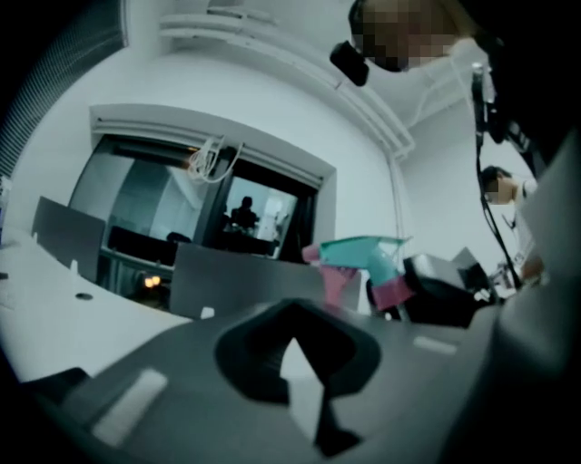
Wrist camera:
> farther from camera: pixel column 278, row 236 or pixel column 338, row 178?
Pixel column 278, row 236.
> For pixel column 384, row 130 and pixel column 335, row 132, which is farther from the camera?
Pixel column 384, row 130.
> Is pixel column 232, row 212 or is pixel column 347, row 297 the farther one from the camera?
Pixel column 232, row 212.
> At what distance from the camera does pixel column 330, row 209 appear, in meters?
0.960 meters.
